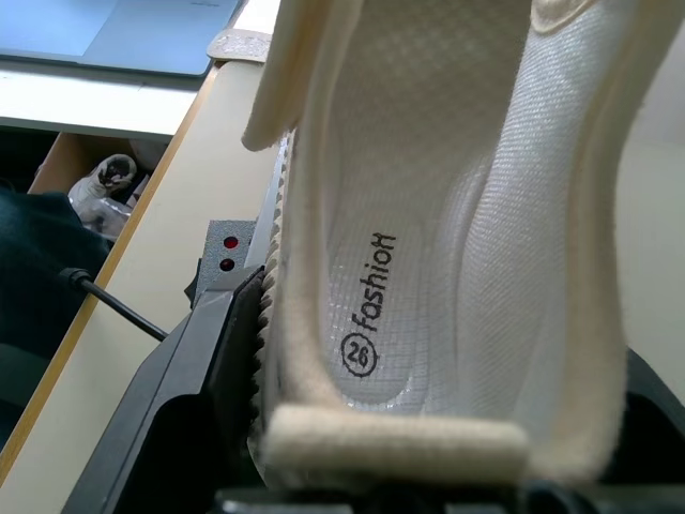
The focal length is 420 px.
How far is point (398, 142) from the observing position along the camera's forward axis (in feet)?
0.36

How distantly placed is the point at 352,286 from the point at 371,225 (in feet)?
0.06

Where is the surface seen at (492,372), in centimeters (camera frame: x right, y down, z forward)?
(2.6, 2.0, 7.2)

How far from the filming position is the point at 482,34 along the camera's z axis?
0.11 meters

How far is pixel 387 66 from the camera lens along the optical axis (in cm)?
10.8

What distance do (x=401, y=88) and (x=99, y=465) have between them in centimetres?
10.1

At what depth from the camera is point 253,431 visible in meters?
0.07

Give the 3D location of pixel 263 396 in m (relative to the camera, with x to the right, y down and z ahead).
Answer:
(-0.014, 0.024, 0.073)

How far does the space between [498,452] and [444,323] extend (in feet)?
0.10

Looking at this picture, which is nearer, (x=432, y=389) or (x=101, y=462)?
(x=101, y=462)

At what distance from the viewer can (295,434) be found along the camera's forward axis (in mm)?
62

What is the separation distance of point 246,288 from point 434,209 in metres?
0.05

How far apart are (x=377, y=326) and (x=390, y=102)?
5.8cm

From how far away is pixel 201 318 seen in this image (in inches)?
2.81

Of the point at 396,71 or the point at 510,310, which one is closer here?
the point at 510,310

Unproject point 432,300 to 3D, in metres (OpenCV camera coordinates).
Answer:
(0.019, 0.009, 0.092)

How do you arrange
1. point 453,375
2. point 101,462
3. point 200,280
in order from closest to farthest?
point 101,462 → point 453,375 → point 200,280

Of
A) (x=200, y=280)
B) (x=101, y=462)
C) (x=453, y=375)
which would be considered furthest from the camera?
(x=200, y=280)

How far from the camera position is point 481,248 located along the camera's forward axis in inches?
3.34

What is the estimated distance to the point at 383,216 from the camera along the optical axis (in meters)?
0.10

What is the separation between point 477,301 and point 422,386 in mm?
20

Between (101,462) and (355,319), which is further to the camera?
(355,319)

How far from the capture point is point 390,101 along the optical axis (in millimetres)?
108
